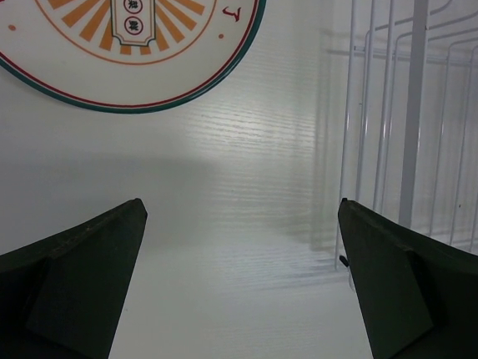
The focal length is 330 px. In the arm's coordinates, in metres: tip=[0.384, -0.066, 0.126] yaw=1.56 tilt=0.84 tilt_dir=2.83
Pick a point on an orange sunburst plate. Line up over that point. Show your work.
Orange sunburst plate: at (135, 32)
Going straight down, the gripper lands at: (198, 178)
Gap right in the image ≈ -0.045 m
Gap up in the image ≈ 0.108 m
Image right, in the arm's axes = (cos(yaw), sin(yaw)) = (cos(1.56), sin(1.56)) = (0.011, 1.000)
Image up, in the arm's axes = (-sin(yaw), cos(yaw)) = (-1.000, 0.011)
Move = gap right × image right + gap up × image up = -0.045 × (0.011, 1.000) + 0.108 × (-1.000, 0.011) = (-0.108, -0.044) m
New position = tip + move = (0.384, -0.066) + (-0.108, -0.044) = (0.276, -0.110) m
Length of the move = √((-0.108)² + (-0.044)²) = 0.117 m
Already lined up (within 0.02 m)? 0.117 ≥ 0.02, so no
